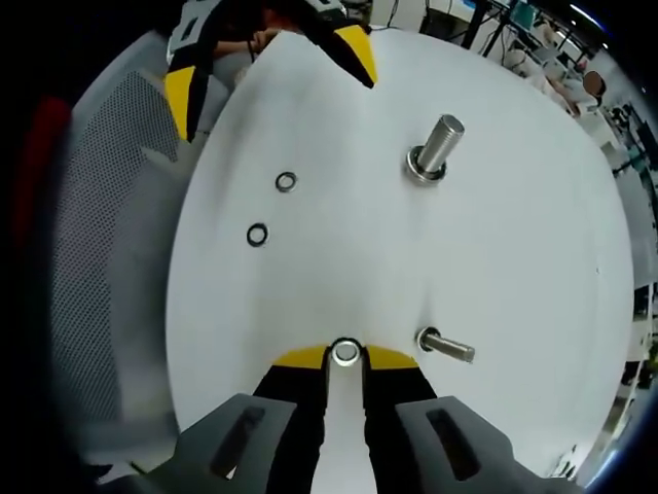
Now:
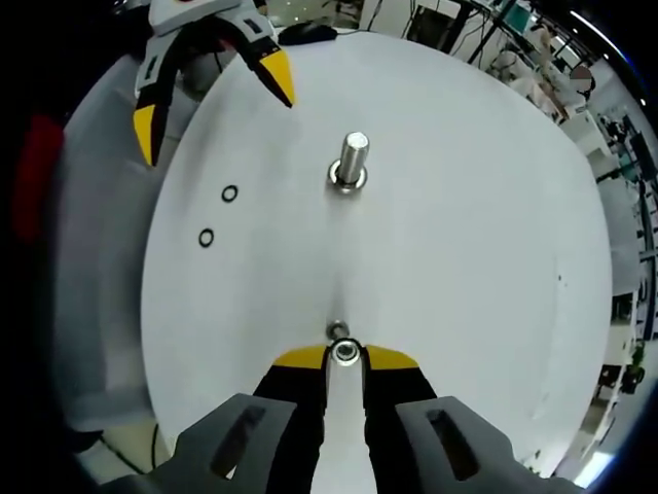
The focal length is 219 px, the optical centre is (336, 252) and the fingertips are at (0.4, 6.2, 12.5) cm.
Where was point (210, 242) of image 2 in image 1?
[262, 240]
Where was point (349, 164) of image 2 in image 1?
[434, 150]
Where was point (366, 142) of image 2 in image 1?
[462, 126]
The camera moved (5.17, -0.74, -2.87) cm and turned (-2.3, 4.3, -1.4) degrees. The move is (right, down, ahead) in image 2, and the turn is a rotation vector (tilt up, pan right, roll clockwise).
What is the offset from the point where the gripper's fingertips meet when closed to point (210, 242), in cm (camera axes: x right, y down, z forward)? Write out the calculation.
Match in image 1: (262, 240)
Lens distortion: too large to triangulate
Depth by eye ≈ 18.6 cm
Right of the camera ≈ -12.1 cm
Down from the camera ≈ -0.9 cm
From the fingertips = (right, down, depth) − fingertips = (-12.1, -0.9, 18.6) − (0.4, 6.2, 12.5) = (-12.5, -7.1, 6.1) cm
Would closing now pinch that exact spot? no
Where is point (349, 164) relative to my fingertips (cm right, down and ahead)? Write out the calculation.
Match in image 1: (434, 150)
Lens distortion: too large to triangulate
Depth by eye ≈ 16.2 cm
Right of the camera ≈ 1.0 cm
Down from the camera ≈ -6.9 cm
From the fingertips = (right, down, depth) − fingertips = (1.0, -6.9, 16.2) − (0.4, 6.2, 12.5) = (0.6, -13.1, 3.7) cm
Would closing now pinch that exact spot? no
